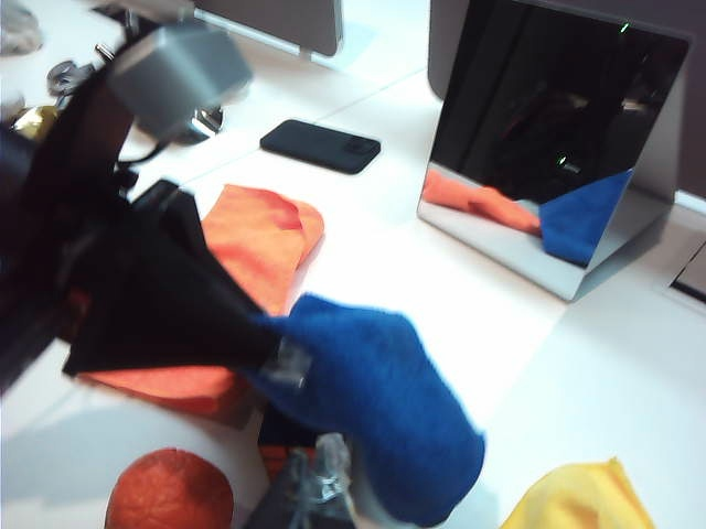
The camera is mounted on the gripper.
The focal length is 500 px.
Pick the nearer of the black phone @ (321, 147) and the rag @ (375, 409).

the rag

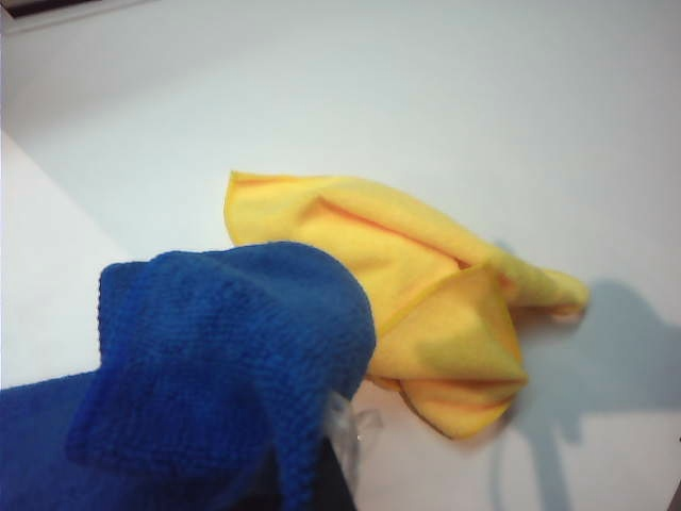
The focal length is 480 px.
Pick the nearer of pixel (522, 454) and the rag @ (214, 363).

the rag @ (214, 363)

